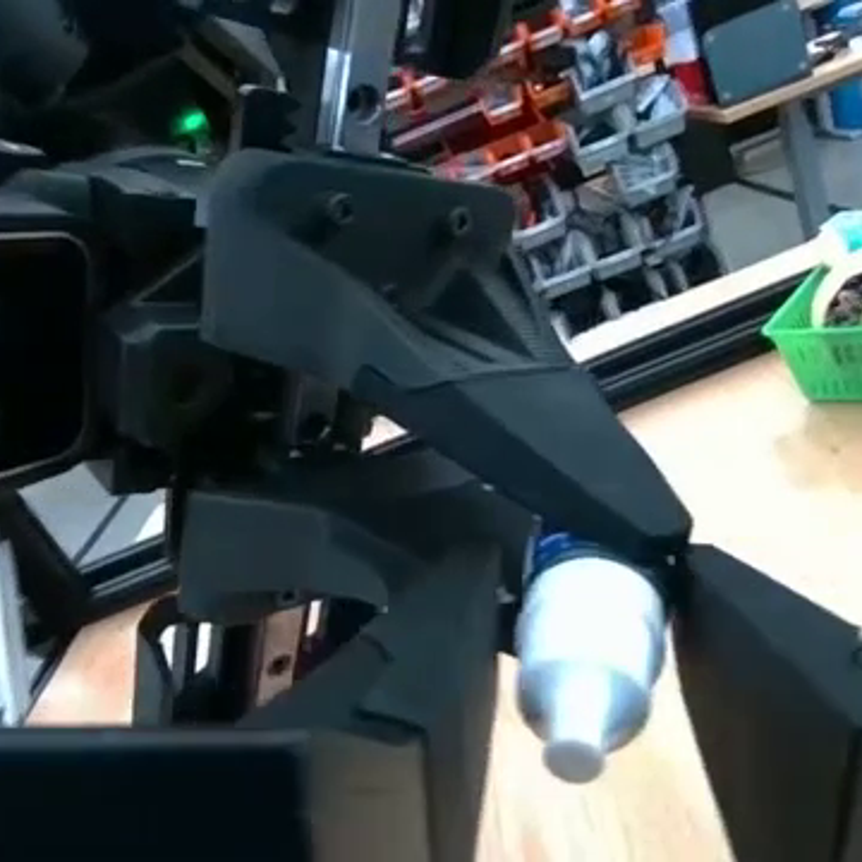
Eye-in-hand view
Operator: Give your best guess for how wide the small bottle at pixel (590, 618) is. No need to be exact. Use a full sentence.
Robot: The span of the small bottle at pixel (590, 618) from edge to edge is 15 millimeters.
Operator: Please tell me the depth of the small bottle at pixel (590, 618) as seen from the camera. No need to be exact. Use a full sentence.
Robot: The depth of the small bottle at pixel (590, 618) is 83 millimeters.
